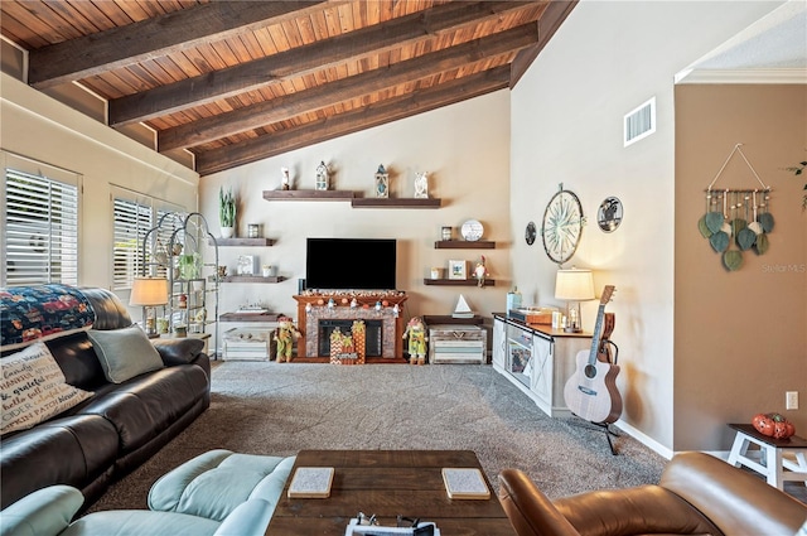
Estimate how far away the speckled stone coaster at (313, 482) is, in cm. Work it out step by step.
Edges: (290, 482), (332, 482)
Real size ≈ 16.0 cm
Size in the image = 332 - 290 = 42 px
Focal length ≈ 340 px
Distance from the camera = focal length × real size / size in the image = 340 × 16.0 / 42 = 129.5 cm
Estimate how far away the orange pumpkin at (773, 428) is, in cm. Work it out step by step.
Edges: (752, 425), (793, 425)
Real size ≈ 26.5 cm
Size in the image = 793 - 752 = 41 px
Distance from the camera = focal length × real size / size in the image = 340 × 26.5 / 41 = 219.8 cm
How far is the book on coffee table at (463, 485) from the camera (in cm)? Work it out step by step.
Edges: (443, 484), (487, 484)
Real size ≈ 16.7 cm
Size in the image = 487 - 443 = 44 px
Distance from the camera = focal length × real size / size in the image = 340 × 16.7 / 44 = 129.0 cm
